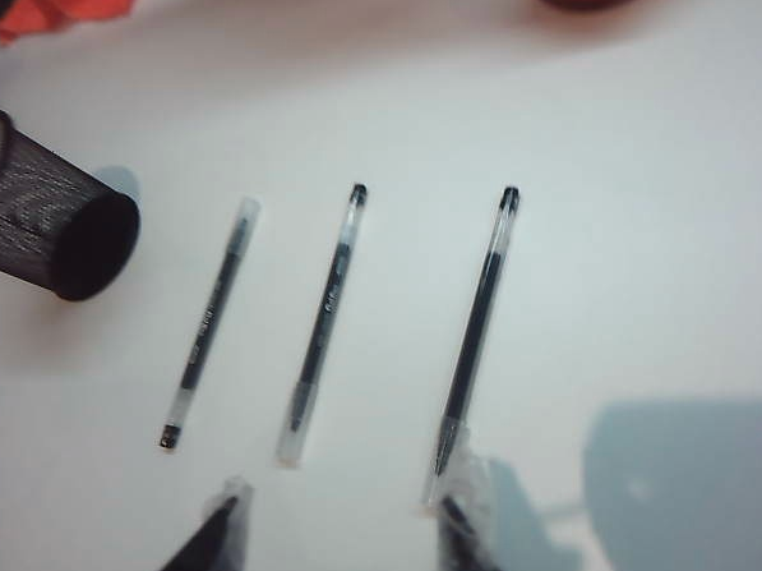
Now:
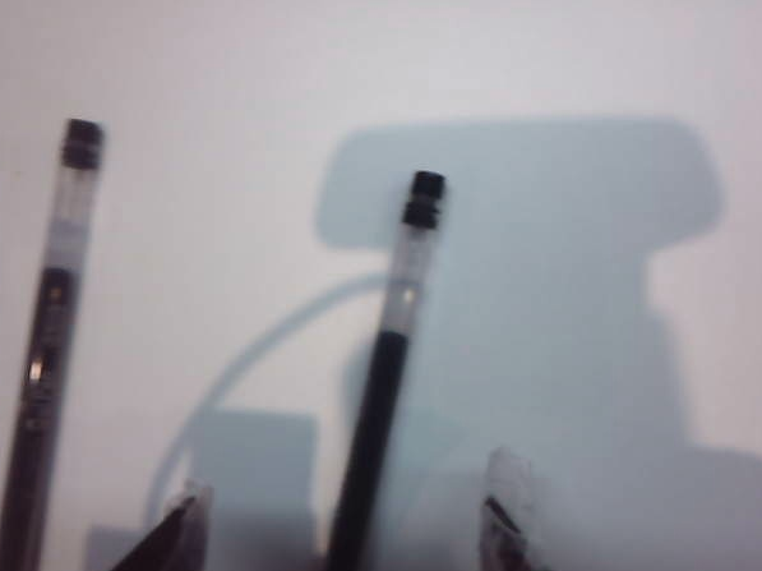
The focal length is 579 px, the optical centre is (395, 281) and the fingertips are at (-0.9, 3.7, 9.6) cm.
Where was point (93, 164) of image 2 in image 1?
[362, 202]
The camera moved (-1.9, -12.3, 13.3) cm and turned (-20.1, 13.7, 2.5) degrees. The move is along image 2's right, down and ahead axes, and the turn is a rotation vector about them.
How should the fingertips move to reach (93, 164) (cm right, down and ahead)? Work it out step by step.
Match in image 1: (362, 202)
Lens distortion: small
Without the rotation = (362, 202) rotated by (20.1, -13.7, -2.5) degrees = (194, -31)
Disparity in y = -31 - 164 = -195 px
Pixels from centre = -31 - 281 = -312 px
Depth = (focal length × move down - pixels from centre × move ahead) / disparity = (579 × (-12.3) - (-312) × 13.3) / (-195) = (-7121.7 - (-4149.6)) / (-195) = -2972.1 / (-195) = 15.2 cm
Right of the camera = (x - centre x) × depth / focal length = (93 - 395) × 15.2 / 579 = -7.9 cm
Down from the camera = (y - centre y) × depth / focal length = (164 - 281) × 15.2 / 579 = -3.1 cm
Offset = (right, down, depth) - fingertips = (-7.9, -3.1, 15.2) - (-0.9, 3.7, 9.6) = (-7.0, -6.8, 5.6) cm
Is that point where the fingertips would close? no
